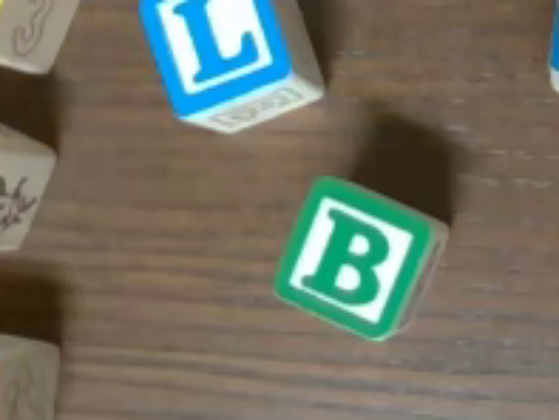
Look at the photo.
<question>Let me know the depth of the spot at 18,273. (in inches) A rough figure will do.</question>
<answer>11 in</answer>
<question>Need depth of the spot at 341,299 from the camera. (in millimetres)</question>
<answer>213 mm</answer>
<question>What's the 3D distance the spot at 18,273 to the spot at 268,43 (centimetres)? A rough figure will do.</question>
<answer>10 cm</answer>
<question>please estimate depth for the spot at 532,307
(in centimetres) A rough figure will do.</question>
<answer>23 cm</answer>
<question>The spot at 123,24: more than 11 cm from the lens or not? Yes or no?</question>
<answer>yes</answer>
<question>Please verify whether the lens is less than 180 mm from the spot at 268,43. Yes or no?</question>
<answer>no</answer>
